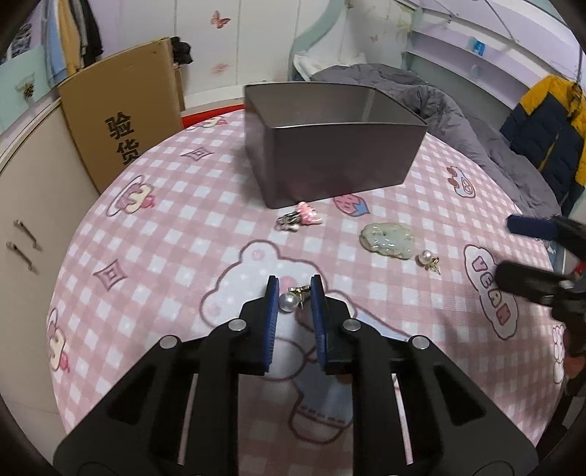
- distance from camera to the surface at x=307, y=62?
- Depth: 48 inches.
- Estimate the camera's range to the surface at x=142, y=319.
- Its depth is about 4 inches.
- Distance of the surface at x=333, y=167 from the lens?
- Roughly 6 inches from the viewpoint.
- Which one is more distant from the lens: the surface at x=450, y=77 or the surface at x=459, y=235?
- The surface at x=450, y=77 is the farther one.
- depth from camera for the surface at x=438, y=292
- It's 5 inches away.
